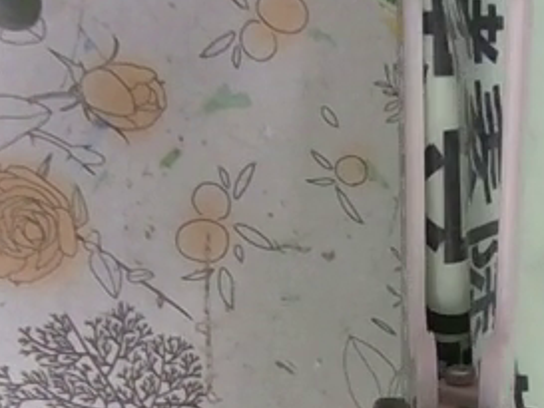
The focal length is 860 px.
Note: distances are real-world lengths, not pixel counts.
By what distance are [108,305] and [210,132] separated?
4.9cm

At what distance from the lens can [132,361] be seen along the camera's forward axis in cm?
22.5

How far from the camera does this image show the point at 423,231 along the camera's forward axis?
12.5cm

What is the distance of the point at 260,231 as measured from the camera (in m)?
0.227

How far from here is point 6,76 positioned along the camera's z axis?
8.69 inches

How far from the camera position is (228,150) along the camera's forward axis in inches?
8.92

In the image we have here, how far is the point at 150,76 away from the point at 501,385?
132 mm

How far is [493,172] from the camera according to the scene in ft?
0.413

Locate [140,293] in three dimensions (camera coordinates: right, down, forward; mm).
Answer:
(-31, 23, 225)

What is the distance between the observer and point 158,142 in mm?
225

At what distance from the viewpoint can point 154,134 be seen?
224 millimetres

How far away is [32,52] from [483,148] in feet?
0.424

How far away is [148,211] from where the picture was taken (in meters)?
0.225

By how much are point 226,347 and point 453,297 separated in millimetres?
112

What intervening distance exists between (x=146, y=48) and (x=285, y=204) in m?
0.049

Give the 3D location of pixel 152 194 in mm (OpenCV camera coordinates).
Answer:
(-28, -2, 225)

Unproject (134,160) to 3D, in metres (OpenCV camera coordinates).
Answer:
(-0.032, -0.010, 0.224)
